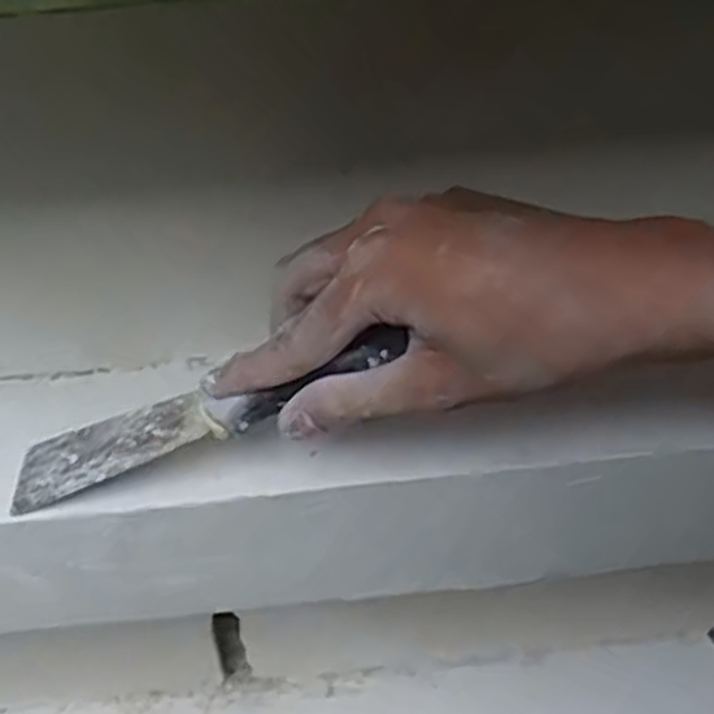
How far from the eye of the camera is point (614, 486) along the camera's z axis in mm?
376

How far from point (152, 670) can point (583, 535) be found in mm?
334

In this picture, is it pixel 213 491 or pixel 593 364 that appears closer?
pixel 593 364

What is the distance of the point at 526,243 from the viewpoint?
290mm

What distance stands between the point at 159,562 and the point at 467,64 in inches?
9.48

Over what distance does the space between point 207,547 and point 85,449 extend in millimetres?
65

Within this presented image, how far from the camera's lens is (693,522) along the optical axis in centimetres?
40.0

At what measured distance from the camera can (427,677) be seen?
59.6 centimetres

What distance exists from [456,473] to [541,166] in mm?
142

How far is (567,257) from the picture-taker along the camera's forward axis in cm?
28.8

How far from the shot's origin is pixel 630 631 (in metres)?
0.613

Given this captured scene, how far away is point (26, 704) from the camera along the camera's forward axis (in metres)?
0.594

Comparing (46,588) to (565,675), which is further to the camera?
(565,675)

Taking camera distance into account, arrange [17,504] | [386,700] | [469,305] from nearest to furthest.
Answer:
[469,305] < [17,504] < [386,700]

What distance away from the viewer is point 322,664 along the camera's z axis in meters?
0.602

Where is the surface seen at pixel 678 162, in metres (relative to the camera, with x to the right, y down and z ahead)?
(0.140, -0.085, 0.403)

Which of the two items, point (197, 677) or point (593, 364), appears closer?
point (593, 364)

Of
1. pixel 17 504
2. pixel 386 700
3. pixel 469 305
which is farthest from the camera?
pixel 386 700

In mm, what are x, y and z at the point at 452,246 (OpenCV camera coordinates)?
(30, -35, 291)

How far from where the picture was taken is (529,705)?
584 millimetres

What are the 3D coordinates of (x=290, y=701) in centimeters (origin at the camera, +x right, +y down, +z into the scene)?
(-4.4, 22.5, 59.3)

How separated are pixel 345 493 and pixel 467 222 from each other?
12.6cm
